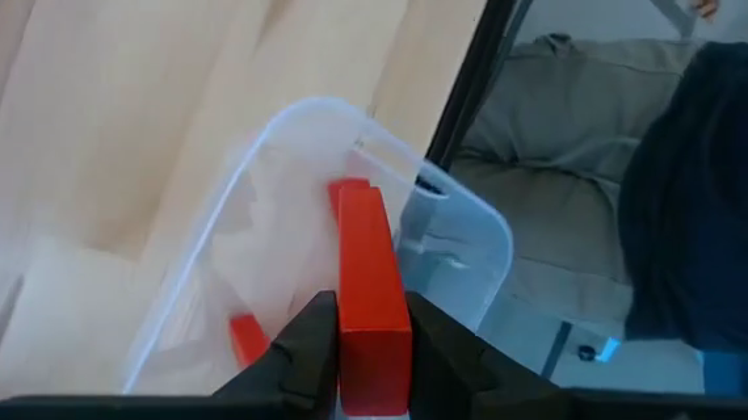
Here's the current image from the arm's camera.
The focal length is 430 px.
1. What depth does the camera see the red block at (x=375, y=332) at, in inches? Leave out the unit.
3.3
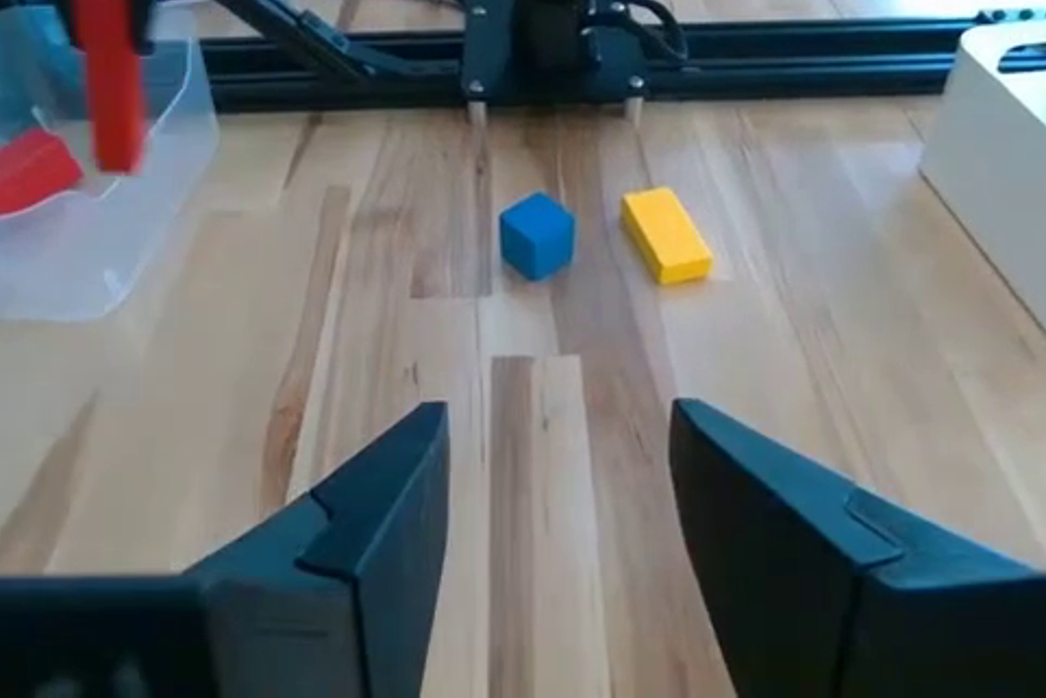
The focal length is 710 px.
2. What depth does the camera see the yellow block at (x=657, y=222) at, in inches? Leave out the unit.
15.5
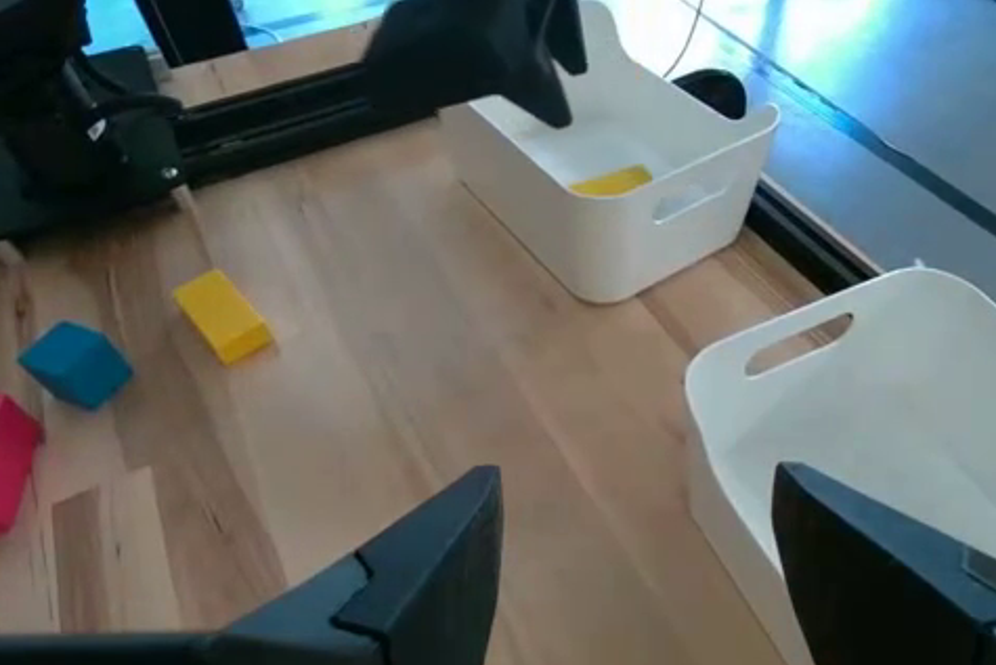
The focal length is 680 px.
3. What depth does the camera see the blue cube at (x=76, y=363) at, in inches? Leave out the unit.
13.3
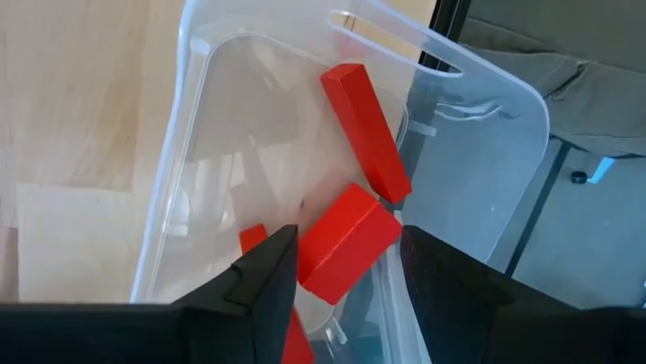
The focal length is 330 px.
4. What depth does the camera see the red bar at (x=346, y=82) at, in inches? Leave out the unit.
5.9
